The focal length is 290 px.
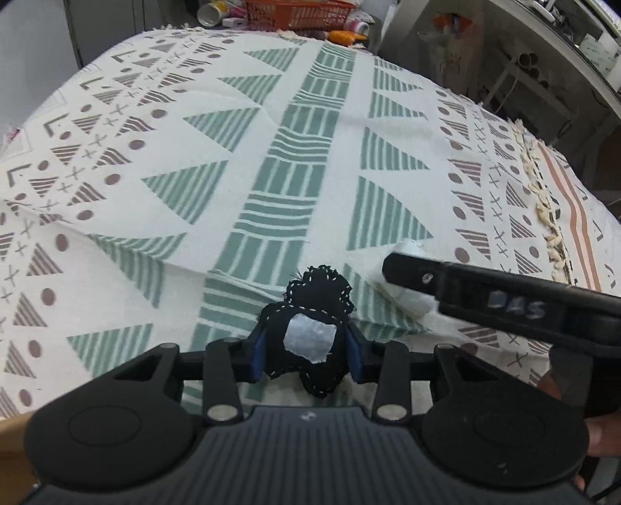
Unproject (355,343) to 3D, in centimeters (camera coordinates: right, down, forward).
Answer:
(2.0, 3.5, 11.6)

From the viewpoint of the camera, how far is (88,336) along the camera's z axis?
15.7 cm

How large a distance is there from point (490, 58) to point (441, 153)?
596 millimetres

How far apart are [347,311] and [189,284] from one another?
0.102 meters

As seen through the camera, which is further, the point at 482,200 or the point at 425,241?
the point at 482,200

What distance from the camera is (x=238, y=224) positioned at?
8.18 inches

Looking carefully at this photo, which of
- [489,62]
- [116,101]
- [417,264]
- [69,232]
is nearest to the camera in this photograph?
[417,264]

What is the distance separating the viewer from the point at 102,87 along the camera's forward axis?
262 millimetres

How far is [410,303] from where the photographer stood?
0.577ft

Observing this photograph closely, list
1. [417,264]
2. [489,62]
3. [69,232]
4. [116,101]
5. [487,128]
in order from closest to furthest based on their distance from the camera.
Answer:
[417,264] < [69,232] < [116,101] < [487,128] < [489,62]

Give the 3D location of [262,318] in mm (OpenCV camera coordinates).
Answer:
(-23, 29, 141)

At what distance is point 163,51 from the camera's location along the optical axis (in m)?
0.308

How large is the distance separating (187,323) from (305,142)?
186 millimetres

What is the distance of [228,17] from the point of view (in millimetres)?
454

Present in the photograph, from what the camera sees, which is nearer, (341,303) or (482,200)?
(341,303)

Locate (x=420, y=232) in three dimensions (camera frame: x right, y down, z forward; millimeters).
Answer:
(91, -21, 220)

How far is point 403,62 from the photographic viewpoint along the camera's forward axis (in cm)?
70.0

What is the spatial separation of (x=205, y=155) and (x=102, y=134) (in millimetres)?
140

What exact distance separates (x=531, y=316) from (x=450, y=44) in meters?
0.760

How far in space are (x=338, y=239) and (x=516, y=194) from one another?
258 millimetres

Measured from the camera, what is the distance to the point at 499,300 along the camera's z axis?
88 mm

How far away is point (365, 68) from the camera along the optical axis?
34.1 centimetres

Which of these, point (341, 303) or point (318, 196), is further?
point (318, 196)
